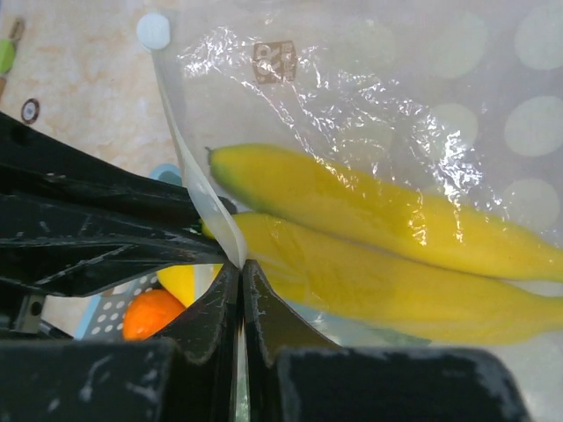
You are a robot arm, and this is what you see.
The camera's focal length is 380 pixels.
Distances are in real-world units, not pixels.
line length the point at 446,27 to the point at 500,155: 12.1cm.
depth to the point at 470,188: 31.8cm.
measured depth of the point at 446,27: 33.8cm.
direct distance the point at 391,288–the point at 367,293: 1.1cm.
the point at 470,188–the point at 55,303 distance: 50.7cm.
